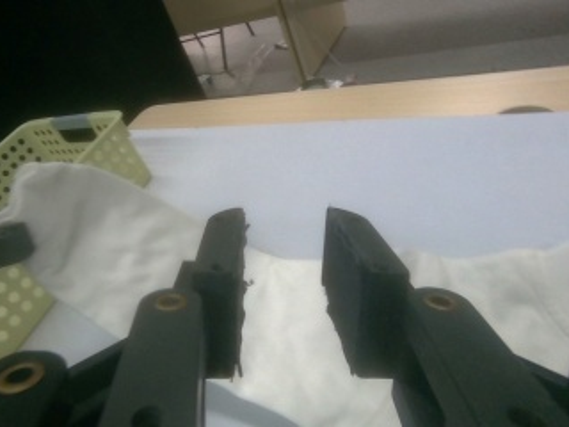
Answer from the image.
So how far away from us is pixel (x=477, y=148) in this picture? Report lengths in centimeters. 31.6
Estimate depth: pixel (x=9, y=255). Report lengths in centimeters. 19.6
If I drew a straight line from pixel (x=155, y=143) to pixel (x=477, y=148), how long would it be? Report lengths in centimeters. 37.7
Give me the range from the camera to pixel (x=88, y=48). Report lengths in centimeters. 103.8
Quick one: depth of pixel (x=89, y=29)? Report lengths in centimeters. 103.3
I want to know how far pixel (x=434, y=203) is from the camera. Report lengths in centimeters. 29.2
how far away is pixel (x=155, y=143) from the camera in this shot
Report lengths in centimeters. 50.6
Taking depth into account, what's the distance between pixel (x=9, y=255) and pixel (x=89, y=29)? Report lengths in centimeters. 107.2
